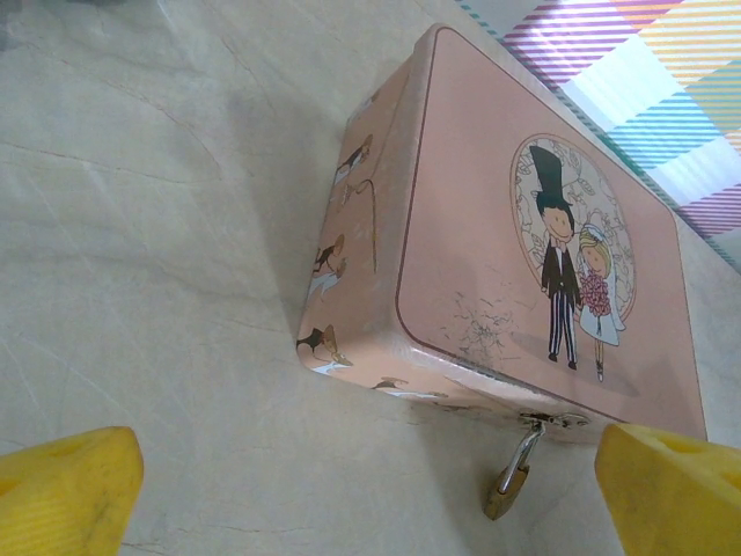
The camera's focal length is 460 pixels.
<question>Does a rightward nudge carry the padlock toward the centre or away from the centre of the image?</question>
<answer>Away from the centre.</answer>
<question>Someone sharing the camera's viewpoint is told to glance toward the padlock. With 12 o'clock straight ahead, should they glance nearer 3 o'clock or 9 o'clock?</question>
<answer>3 o'clock.</answer>
